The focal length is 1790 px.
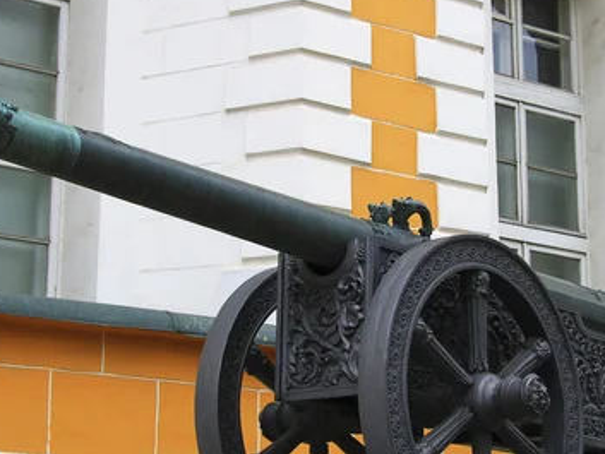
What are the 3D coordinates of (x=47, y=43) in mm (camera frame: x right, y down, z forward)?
(-1358, -975, 9553)

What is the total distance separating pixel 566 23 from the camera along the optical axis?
12069 mm

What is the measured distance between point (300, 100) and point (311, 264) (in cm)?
331

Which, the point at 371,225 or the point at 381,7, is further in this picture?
the point at 381,7

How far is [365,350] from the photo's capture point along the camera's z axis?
5.15 m

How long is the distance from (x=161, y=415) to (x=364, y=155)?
6.30ft

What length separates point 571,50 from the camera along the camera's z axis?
39.5 ft

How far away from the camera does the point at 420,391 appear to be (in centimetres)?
553

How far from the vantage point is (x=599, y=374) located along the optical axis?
6.07m

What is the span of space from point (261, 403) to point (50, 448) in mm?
1044

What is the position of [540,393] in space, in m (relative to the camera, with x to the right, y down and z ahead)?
(0.71, 0.50, 5.37)

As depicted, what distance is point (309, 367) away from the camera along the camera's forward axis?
215 inches

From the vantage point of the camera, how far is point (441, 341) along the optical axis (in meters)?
5.51

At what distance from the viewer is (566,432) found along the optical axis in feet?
18.7

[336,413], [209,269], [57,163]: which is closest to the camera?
[57,163]

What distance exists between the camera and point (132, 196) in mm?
4965

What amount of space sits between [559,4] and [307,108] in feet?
12.7

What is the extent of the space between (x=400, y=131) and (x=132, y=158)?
4338 millimetres

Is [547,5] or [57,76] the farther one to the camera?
[547,5]

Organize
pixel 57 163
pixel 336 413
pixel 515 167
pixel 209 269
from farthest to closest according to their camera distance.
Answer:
pixel 515 167 > pixel 209 269 > pixel 336 413 > pixel 57 163

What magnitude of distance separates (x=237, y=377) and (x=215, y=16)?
3.79 metres

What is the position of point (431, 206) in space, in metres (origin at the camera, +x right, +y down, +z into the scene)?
(0.65, -0.10, 9.05)

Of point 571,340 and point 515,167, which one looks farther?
point 515,167
